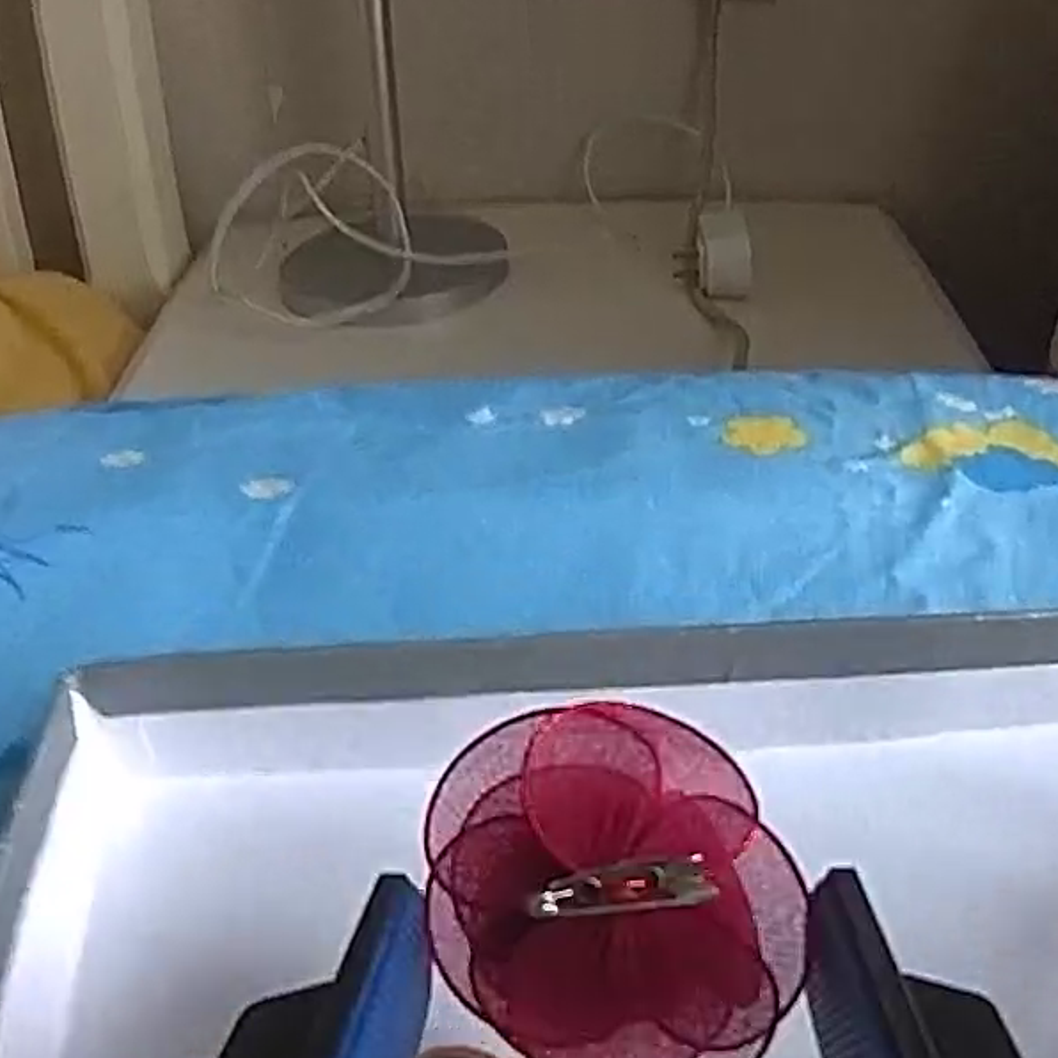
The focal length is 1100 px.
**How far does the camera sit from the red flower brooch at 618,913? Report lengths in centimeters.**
11.3

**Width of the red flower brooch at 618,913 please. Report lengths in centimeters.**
4.7

